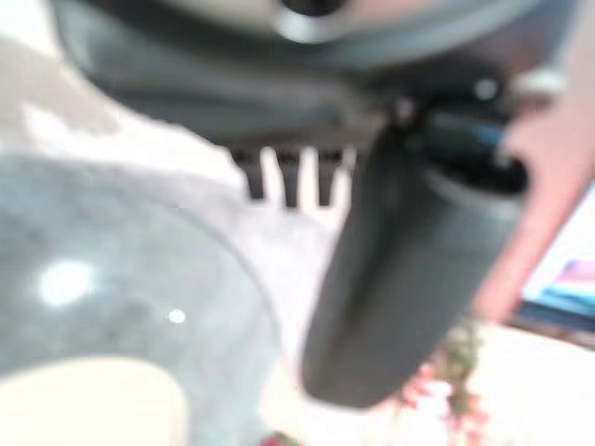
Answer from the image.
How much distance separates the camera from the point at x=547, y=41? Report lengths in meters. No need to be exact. 0.04 meters
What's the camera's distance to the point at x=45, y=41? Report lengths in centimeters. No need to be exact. 25 centimeters
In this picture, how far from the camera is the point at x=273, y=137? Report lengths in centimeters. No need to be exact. 7 centimeters
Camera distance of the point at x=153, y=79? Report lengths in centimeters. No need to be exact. 5 centimeters
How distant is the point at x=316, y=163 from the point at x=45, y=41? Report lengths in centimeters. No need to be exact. 31 centimeters
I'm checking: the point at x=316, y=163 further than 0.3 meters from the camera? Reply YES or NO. NO
